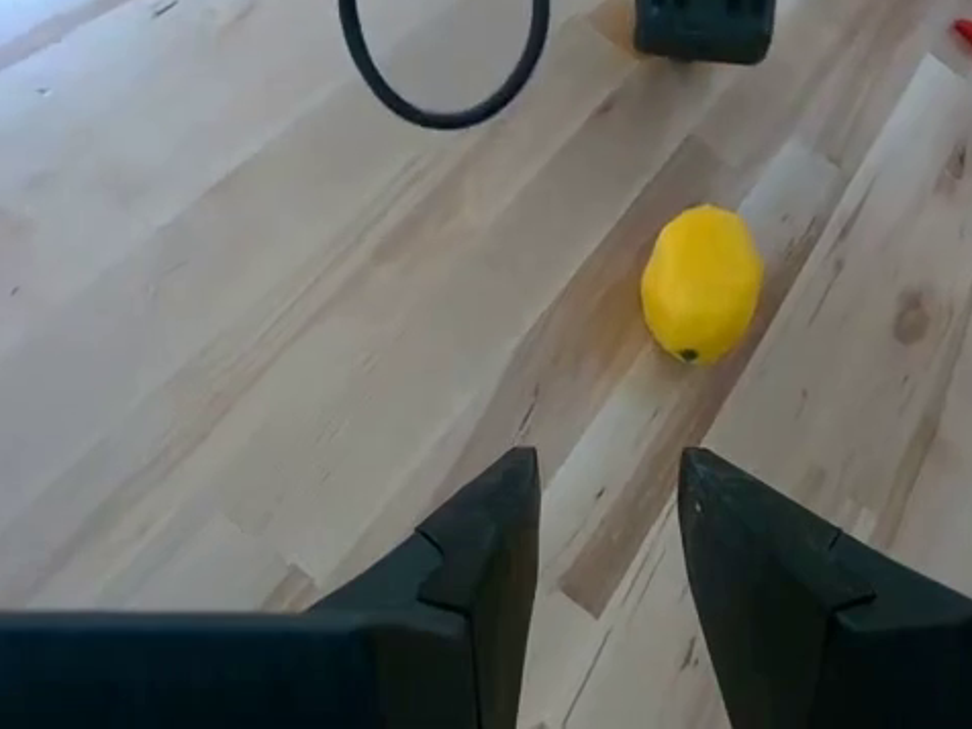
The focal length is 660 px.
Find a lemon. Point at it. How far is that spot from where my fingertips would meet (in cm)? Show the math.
Where the fingertips would meet: pixel (616, 482), depth ≈ 11.0 cm
Lemon: pixel (703, 272), depth ≈ 25.7 cm
Ahead = object depth - fingertip depth = 25.7 - 11.0 = 14.7 cm
Right of the fingertips ≈ 4.7 cm
Down from the fingertips ≈ -5.6 cm
Distance = √(ahead² + right² + down²) = √(14.7² + 4.7² + (-5.6)²) = 16.4 cm
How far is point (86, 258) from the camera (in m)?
0.238
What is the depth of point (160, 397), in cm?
23.0
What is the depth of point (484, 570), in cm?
6.5
